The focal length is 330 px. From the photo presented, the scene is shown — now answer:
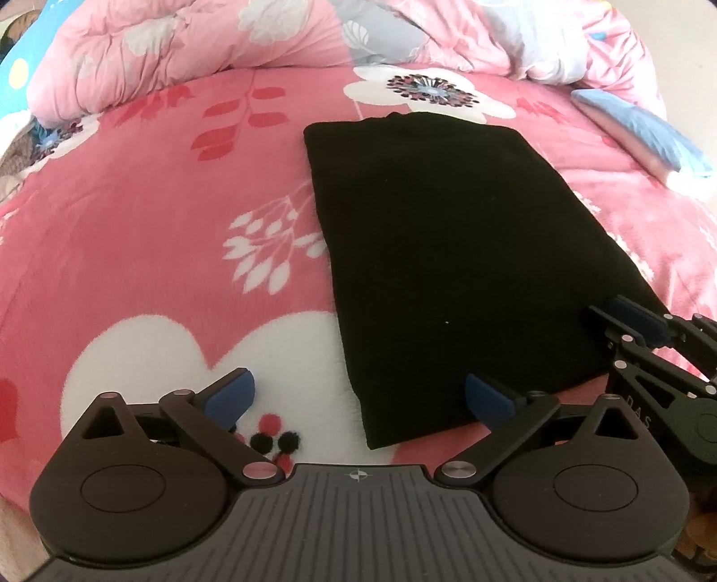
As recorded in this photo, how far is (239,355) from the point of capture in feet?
0.534

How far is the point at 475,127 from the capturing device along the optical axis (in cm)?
30.2

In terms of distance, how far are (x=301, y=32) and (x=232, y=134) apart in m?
0.216

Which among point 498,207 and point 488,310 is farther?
point 498,207

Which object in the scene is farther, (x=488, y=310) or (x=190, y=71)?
(x=190, y=71)

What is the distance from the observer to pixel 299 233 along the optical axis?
21.5 cm

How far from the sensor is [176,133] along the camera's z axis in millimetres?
310

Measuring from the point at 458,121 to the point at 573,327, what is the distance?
0.243m

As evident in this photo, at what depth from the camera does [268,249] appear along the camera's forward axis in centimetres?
20.5

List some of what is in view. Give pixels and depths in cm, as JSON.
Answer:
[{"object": "pink floral bedspread", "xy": [157, 202], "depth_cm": 23.3}, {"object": "black garment", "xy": [448, 251], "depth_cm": 19.9}]

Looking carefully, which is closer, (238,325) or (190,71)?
(238,325)

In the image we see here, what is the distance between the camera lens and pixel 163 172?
0.854 ft

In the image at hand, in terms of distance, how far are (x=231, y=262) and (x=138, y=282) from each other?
0.216 ft

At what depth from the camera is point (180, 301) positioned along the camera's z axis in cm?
17.8

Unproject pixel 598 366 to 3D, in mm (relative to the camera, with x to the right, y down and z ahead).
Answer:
(141, 40, 161)

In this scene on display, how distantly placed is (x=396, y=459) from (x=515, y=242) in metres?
0.156

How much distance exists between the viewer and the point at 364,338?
0.166 meters

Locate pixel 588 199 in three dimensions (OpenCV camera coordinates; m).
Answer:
(0.228, -0.099, 0.270)
